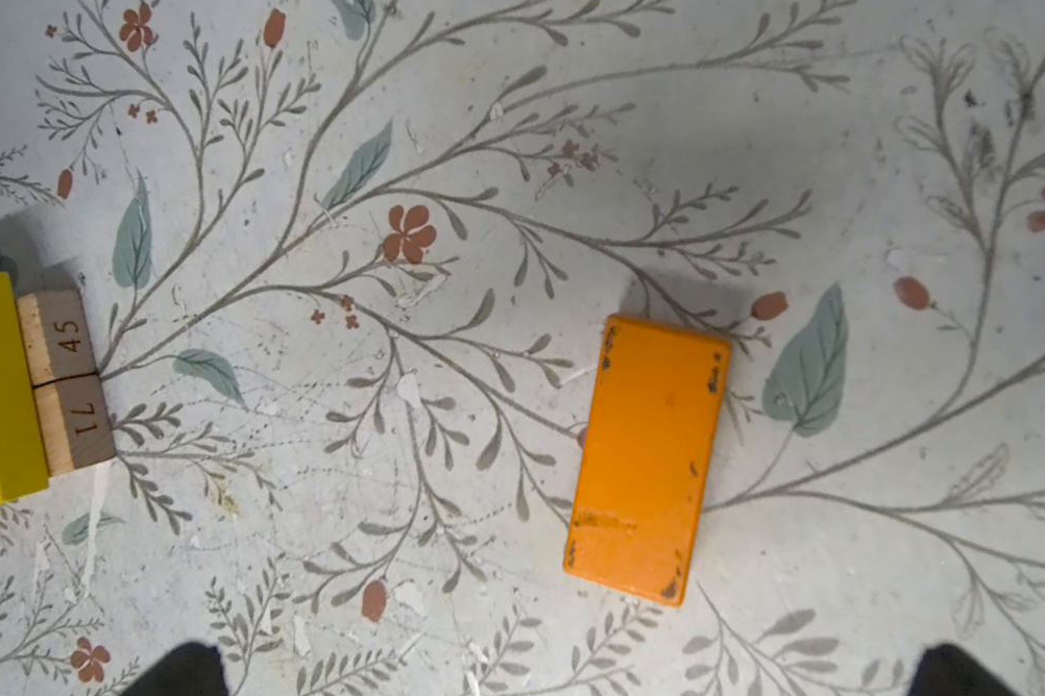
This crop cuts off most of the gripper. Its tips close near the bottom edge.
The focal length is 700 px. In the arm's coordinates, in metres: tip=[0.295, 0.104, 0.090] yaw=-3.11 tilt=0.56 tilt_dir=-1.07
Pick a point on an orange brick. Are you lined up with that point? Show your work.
Orange brick: pixel (648, 457)
Going straight down, the gripper lands at: (641, 528)
Error right in the picture ≈ 0.002 m
Error up in the picture ≈ 0.016 m
Picture right, in the arm's axes = (cos(yaw), sin(yaw)) = (cos(-3.11), sin(-3.11)) = (-1.000, -0.032)
Picture up, in the arm's axes = (-sin(yaw), cos(yaw)) = (0.032, -1.000)
Move = error right × picture right + error up × picture up = 0.002 × (-1.000, -0.032) + 0.016 × (0.032, -1.000) = (-0.001, -0.016) m
Target = tip + move = (0.295, 0.104) + (-0.001, -0.016) = (0.294, 0.088) m
Distance to move = √((-0.001)² + (-0.016)²) = 0.016 m
Lined up (within 0.02 m)? 0.016 < 0.02, so yes
